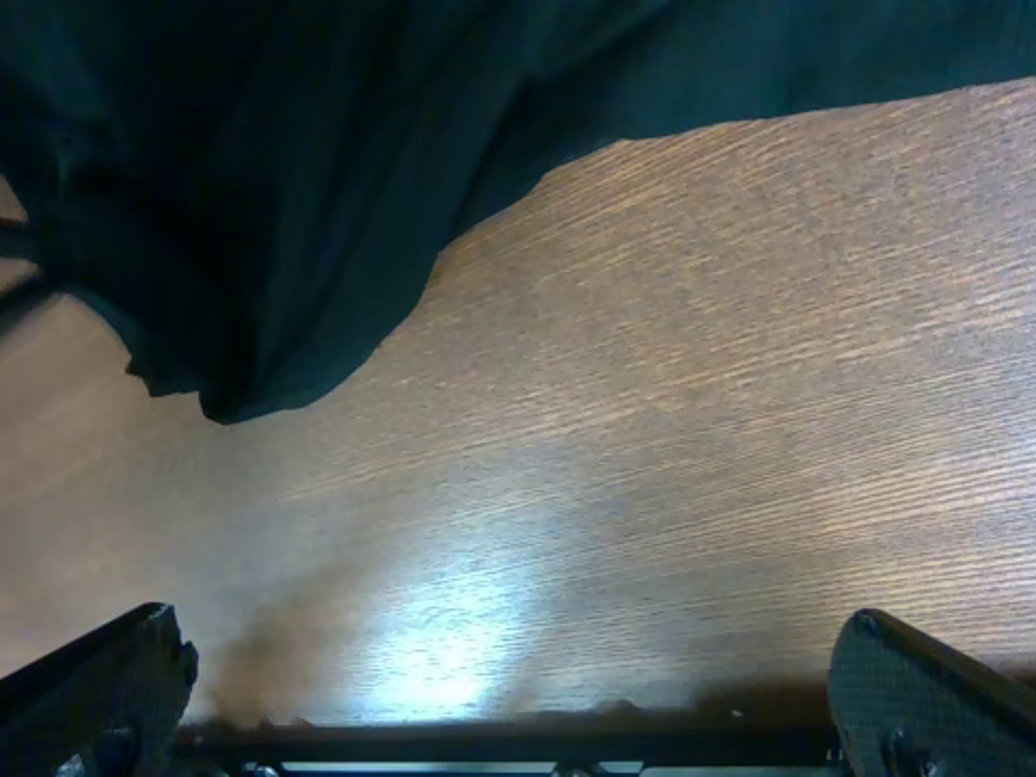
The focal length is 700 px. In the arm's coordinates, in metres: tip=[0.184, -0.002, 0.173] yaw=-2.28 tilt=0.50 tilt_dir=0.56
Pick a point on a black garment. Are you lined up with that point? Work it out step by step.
Black garment: pixel (249, 150)
Spot straight below the gripper: (747, 355)
Error right in the image ≈ -0.223 m
Error up in the image ≈ 0.073 m
Image right, in the arm's axes = (cos(yaw), sin(yaw)) = (cos(-2.28), sin(-2.28)) = (-0.651, -0.759)
Image up, in the arm's axes = (-sin(yaw), cos(yaw)) = (0.759, -0.651)
Move = error right · image right + error up · image up = -0.223 · (-0.651, -0.759) + 0.073 · (0.759, -0.651) = (0.201, 0.122) m
Target = tip + move = (0.184, -0.002) + (0.201, 0.122) = (0.385, 0.120) m
Distance to move = √(0.201² + 0.122²) = 0.235 m
Lined up (within 0.02 m)? 0.235 ≥ 0.02, so no
